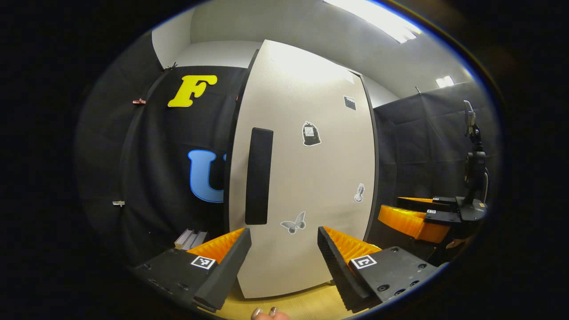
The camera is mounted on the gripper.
Measured point to point, the dark vertical handle at pixel 261,134 and the butterfly at pixel 299,223 are 8.9 inches apart.
A gripper closing on the dark vertical handle needs an opening of about 1.7 inches.
From the lens, the butterfly at pixel 299,223 is about 10.9 inches away.
